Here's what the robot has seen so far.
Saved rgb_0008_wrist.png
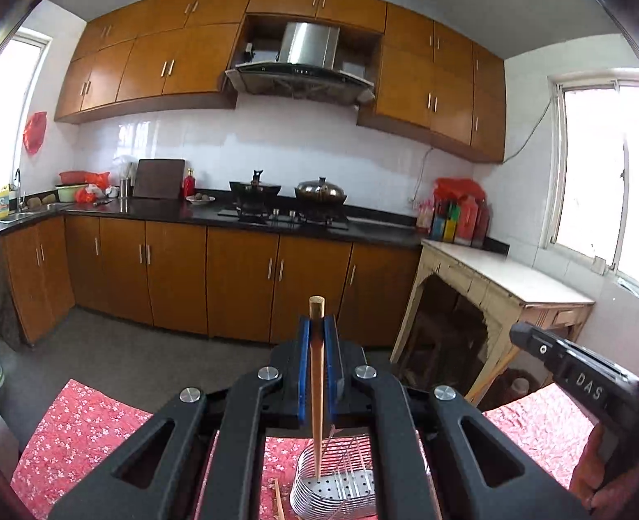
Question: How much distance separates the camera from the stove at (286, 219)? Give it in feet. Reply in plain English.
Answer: In this image, the depth of the stove at (286, 219) is roughly 4.4 ft.

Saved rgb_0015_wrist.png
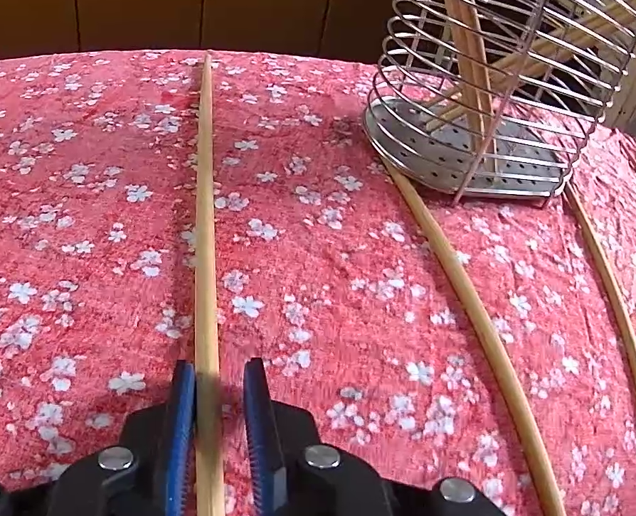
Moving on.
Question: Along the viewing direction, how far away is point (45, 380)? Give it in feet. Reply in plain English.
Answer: The distance from the camera to point (45, 380) is 0.4 ft.

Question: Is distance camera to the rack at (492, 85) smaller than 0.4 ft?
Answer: No.

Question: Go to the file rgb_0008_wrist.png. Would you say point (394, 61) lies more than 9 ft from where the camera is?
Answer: No.

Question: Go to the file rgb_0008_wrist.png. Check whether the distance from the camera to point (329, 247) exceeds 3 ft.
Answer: Yes.

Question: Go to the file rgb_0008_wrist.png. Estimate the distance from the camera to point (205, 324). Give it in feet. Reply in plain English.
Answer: The z-distance from the camera to point (205, 324) is 4.4 ft.

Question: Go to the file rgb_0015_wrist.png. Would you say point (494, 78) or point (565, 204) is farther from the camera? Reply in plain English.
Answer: Depth comparison of point (494, 78) and point (565, 204): the farther is point (565, 204).

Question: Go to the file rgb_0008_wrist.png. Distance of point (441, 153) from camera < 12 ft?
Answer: Yes.

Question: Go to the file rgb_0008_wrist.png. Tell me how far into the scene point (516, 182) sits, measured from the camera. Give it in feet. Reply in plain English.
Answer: The distance between the lens and point (516, 182) is 4.4 ft.

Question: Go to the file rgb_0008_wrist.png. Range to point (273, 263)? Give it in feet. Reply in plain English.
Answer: The distance from the camera to point (273, 263) comes out to 4.2 ft.

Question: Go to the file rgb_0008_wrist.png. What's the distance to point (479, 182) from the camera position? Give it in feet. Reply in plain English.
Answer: Point (479, 182) sits 5.8 ft from the camera.

